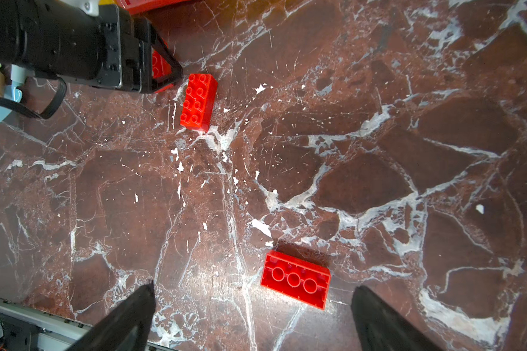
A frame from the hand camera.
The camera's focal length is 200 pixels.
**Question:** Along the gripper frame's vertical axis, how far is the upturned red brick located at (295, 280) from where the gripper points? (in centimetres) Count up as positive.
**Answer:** -8.8

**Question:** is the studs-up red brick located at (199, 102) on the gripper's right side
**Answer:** No

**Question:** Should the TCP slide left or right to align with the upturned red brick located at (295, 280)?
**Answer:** right

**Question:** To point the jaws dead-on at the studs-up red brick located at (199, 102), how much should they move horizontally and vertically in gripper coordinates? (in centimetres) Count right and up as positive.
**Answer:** (-6.4, 5.7)

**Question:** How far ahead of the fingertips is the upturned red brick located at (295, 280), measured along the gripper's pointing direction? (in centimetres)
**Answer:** 7.7

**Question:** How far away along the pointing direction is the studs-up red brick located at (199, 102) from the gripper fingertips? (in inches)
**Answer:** 7.8

